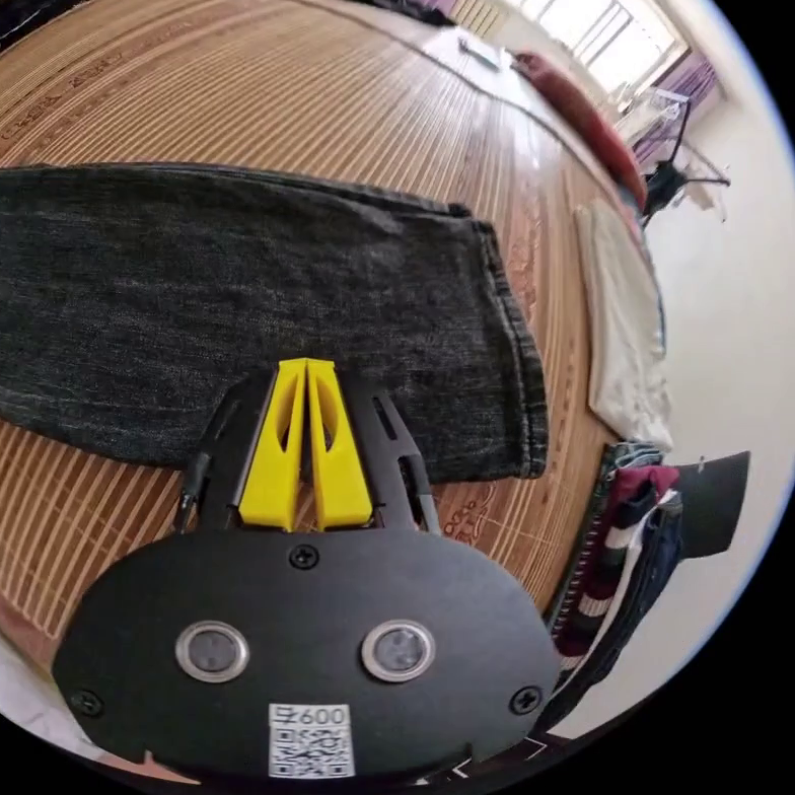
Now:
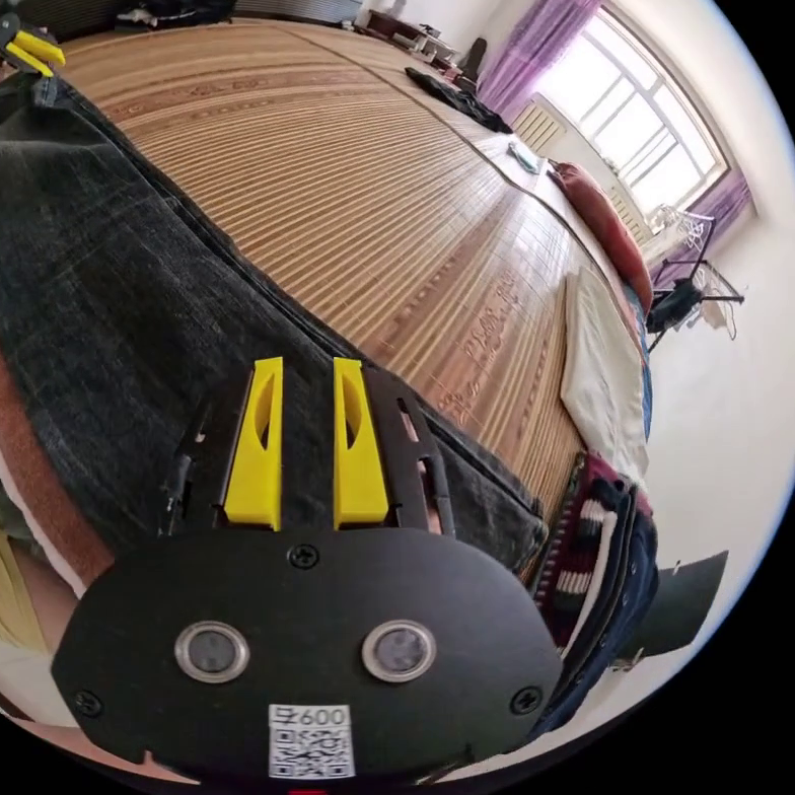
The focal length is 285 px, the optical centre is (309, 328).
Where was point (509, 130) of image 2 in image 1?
[451, 22]
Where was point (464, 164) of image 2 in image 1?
[420, 77]
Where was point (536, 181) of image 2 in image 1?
[502, 79]
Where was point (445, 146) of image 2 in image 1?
[389, 59]
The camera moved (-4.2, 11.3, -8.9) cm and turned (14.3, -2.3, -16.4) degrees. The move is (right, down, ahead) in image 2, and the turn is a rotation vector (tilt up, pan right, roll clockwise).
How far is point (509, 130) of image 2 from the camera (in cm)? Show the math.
Match in image 1: (451, 22)
Lens distortion: too large to triangulate
Estimated depth ≈ 96.1 cm
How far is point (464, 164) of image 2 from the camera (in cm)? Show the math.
Match in image 1: (420, 77)
Lens distortion: too large to triangulate
Estimated depth ≈ 54.7 cm
